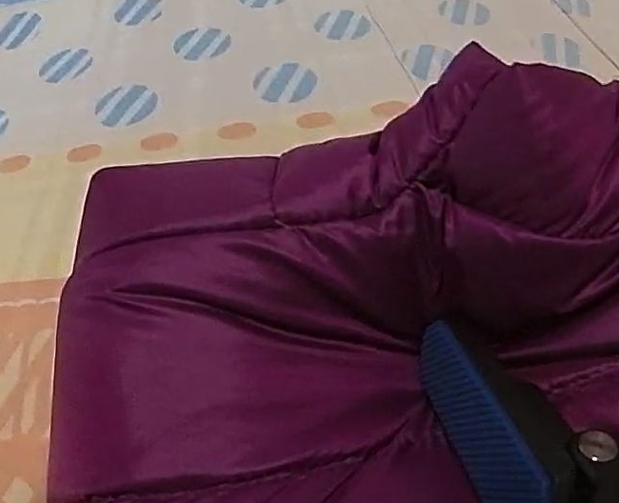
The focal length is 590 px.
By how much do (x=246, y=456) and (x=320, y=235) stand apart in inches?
1.68

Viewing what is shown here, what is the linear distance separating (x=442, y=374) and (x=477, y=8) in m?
0.231

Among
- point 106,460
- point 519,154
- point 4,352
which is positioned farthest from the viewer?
point 4,352

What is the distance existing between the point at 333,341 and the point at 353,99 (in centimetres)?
14.1

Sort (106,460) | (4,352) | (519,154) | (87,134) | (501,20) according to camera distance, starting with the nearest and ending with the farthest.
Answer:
1. (106,460)
2. (519,154)
3. (4,352)
4. (87,134)
5. (501,20)

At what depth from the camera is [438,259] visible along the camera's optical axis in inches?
4.40

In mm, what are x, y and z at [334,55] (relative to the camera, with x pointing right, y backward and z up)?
(13, -250, 85)

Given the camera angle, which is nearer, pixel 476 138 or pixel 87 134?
pixel 476 138

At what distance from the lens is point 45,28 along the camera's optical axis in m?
0.279

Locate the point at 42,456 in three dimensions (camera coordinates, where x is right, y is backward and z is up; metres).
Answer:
(-0.067, -0.137, -0.057)

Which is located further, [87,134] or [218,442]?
[87,134]

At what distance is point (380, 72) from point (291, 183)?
0.466 ft

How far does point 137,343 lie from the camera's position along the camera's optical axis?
10.2 cm

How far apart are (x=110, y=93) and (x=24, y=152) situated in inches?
1.88

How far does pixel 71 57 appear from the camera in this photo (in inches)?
10.17

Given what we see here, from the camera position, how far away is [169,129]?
22.2 cm

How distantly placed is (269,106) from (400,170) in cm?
12.5

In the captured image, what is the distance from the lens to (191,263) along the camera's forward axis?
0.359 feet

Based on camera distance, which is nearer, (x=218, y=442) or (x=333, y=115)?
(x=218, y=442)

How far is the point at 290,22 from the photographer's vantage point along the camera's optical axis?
0.889 ft

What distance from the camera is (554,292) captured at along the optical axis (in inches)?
4.36

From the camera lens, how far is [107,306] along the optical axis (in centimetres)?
10.6

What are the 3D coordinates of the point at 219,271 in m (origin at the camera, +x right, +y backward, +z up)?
(-0.017, -0.109, -0.004)
